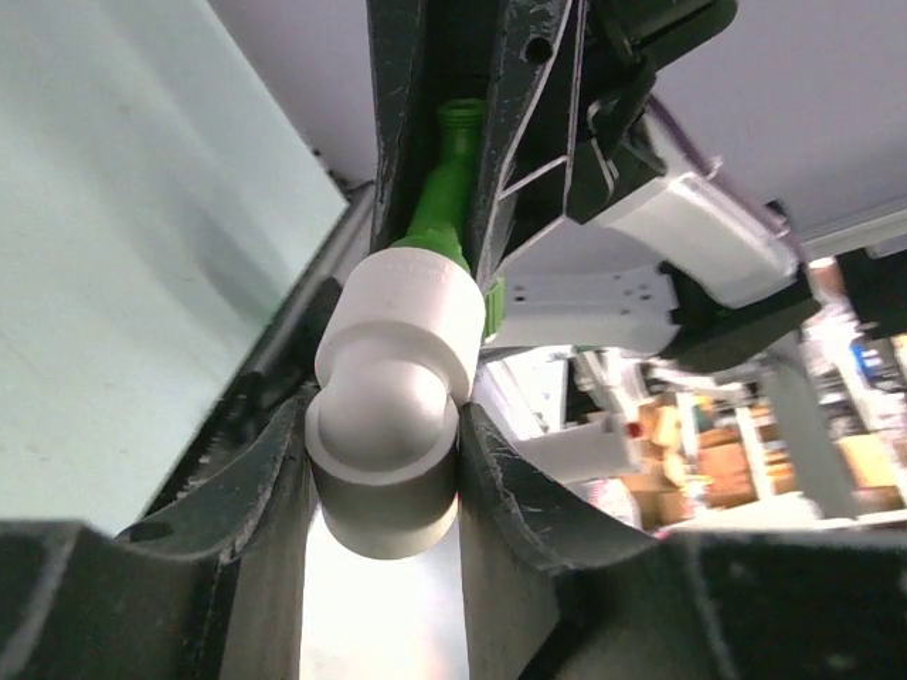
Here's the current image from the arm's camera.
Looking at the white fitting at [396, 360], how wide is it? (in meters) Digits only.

0.029

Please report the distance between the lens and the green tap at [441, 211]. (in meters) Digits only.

0.183

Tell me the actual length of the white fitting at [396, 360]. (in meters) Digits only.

0.070

